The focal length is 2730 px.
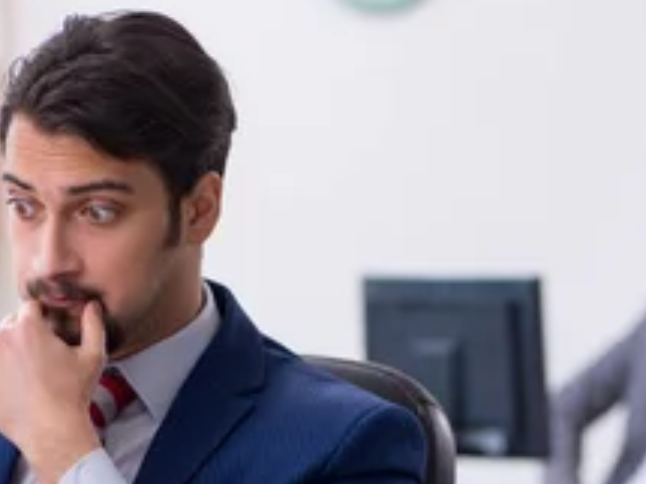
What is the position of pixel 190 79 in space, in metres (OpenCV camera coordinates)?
(-0.11, -0.14, 2.38)

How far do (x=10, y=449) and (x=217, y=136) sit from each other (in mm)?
329

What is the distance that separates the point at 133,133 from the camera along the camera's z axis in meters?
2.34

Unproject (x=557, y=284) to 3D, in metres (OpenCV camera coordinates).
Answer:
(0.54, 0.10, 6.26)

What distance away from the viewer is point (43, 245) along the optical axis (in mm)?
2326

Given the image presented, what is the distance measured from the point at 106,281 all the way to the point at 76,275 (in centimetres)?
3

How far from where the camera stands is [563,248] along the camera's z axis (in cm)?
624

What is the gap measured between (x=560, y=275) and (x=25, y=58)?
3.97 meters

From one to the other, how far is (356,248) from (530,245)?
401mm

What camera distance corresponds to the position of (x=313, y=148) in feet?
20.7

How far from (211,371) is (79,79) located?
11.1 inches

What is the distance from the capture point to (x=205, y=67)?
7.88 ft

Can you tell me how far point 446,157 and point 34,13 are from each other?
1010 mm

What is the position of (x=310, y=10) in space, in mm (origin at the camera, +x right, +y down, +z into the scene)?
(-27, -533, 6320)

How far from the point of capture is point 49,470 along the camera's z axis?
7.16 feet

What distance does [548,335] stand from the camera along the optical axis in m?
6.26

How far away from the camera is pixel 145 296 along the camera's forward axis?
92.9 inches

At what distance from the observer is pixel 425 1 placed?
6294mm
